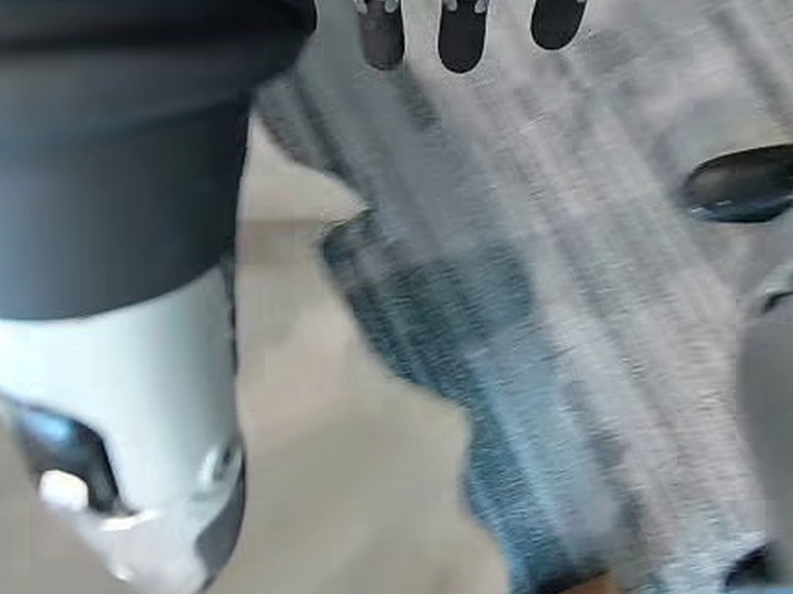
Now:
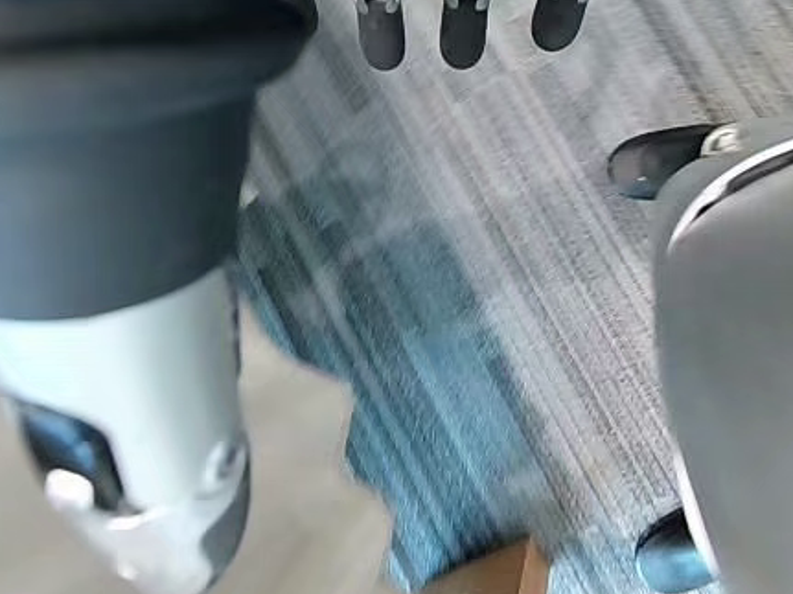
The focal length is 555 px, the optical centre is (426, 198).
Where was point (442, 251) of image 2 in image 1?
[511, 270]
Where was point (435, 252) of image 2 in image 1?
[503, 272]
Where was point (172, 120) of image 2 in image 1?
on the gripper
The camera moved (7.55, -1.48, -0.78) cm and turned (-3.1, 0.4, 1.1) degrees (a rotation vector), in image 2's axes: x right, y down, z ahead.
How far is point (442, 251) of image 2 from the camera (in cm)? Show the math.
In image 1: (511, 270)
Lens distortion: small
Without the rotation = (511, 270) rotated by (3.1, -0.4, -1.1) degrees = (508, 238)
Disparity in x = 508 - 442 = 66 px
Pixels from centre = 508 - 426 = 82 px
Depth = (focal length × move right - pixels from centre × move ahead) / disparity = (555 × 7.55 - 82 × (-0.78)) / 66 = (4190.25 - (-63.96)) / 66 = 4254.21 / 66 = 64.5 cm
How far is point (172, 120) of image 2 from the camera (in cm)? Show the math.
In image 1: it moves with the camera, so can't triangulate
Depth ≈ 5.4 cm
